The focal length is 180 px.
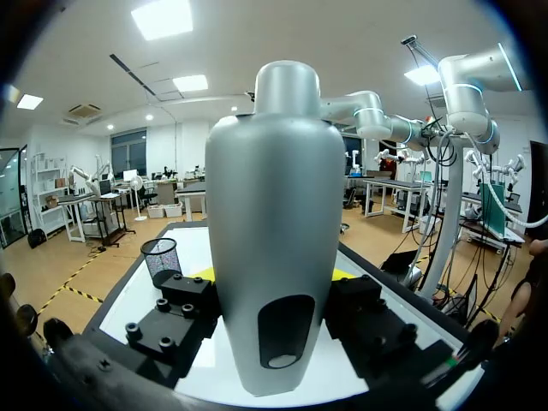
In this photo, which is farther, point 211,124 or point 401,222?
point 211,124

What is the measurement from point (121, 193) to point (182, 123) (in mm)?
3367

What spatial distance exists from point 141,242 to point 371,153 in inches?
252.46

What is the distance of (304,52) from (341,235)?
2.71 m

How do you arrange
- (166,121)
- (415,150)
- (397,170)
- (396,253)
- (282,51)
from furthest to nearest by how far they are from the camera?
(397,170)
(166,121)
(282,51)
(396,253)
(415,150)

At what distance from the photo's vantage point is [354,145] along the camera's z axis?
5172 mm

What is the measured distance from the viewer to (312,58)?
204.3 centimetres

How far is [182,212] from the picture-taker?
366.2 cm

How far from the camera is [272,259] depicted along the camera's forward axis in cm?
6.2

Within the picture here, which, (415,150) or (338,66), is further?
(338,66)

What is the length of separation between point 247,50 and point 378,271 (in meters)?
2.72

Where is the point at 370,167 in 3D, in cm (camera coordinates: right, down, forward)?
(315.8, -105.7, 528.1)

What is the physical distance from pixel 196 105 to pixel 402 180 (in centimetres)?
642.0

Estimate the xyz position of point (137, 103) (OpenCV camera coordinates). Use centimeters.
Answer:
(-295.5, -209.1, 266.5)

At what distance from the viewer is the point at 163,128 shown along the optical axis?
180.01 inches

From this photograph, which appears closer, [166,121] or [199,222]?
[199,222]

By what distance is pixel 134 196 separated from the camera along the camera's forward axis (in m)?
4.16

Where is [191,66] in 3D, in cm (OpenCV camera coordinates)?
(-125.4, -202.8, 198.7)

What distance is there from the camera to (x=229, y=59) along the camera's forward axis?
201.5 centimetres

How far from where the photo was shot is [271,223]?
0.197 ft

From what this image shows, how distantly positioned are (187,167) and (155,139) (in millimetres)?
1549

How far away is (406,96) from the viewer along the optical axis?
2688 millimetres

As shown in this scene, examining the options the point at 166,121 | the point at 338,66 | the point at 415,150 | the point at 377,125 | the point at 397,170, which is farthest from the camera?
the point at 397,170
